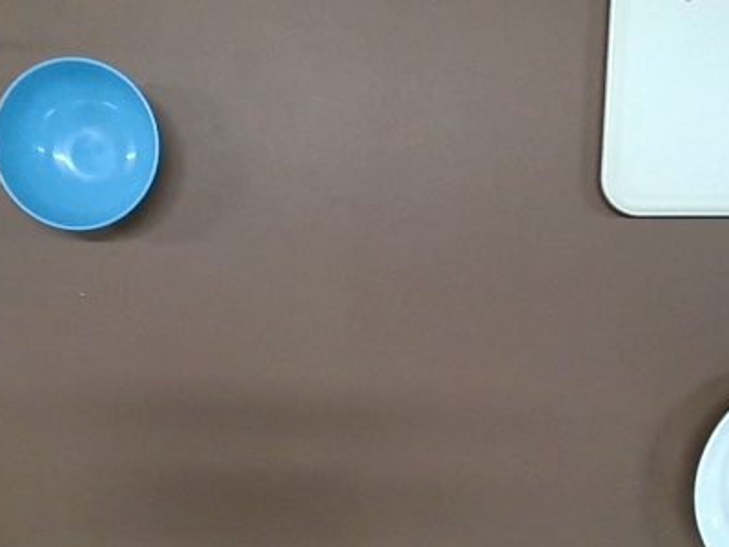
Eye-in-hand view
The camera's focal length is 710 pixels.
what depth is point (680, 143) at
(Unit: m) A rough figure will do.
0.64 m
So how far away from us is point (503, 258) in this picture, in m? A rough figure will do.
0.64 m
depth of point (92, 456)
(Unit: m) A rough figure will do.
0.62 m
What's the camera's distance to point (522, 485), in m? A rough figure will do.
0.65 m
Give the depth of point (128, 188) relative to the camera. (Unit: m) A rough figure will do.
0.59 m
